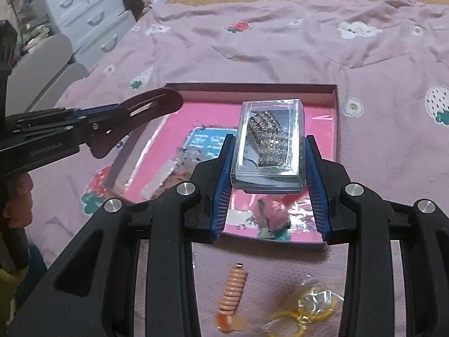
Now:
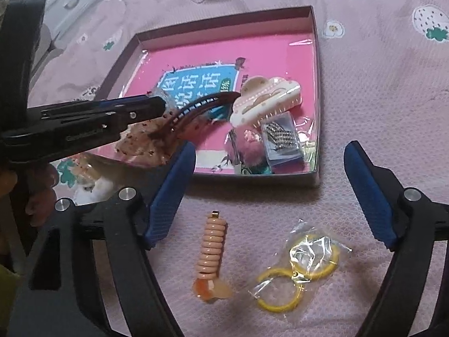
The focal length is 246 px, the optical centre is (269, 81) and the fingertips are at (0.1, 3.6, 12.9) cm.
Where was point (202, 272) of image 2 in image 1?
[223, 309]
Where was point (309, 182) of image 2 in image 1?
[319, 247]
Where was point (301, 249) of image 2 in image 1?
[307, 298]
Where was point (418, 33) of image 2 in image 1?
[429, 117]
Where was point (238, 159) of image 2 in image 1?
[265, 223]
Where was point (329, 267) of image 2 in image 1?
[327, 312]
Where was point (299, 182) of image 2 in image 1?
[312, 247]
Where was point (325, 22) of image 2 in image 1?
[346, 99]
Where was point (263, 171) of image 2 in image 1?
[282, 235]
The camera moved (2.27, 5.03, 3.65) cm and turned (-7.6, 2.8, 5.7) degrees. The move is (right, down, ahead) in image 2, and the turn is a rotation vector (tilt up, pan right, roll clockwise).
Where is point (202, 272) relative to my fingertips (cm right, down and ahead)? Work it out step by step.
Match in image 1: (223, 309)
Lens distortion: too large to triangulate
Estimated depth ≈ 15.1 cm
Right of the camera ≈ -5.5 cm
Down from the camera ≈ 15.6 cm
From the fingertips = (right, down, depth) − fingertips = (-5.5, 15.6, 15.1) − (0.1, 3.6, 12.9) = (-5.6, 12.0, 2.2) cm
Is that point where the fingertips would close? no
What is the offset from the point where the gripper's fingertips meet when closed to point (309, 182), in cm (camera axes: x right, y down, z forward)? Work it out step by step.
Match in image 1: (319, 247)
Lens distortion: too large to triangulate
Estimated depth ≈ 18.8 cm
Right of the camera ≈ 3.3 cm
Down from the camera ≈ 8.3 cm
From the fingertips = (right, down, depth) − fingertips = (3.3, 8.3, 18.8) − (0.1, 3.6, 12.9) = (3.2, 4.7, 5.9) cm
Is that point where the fingertips would close? no
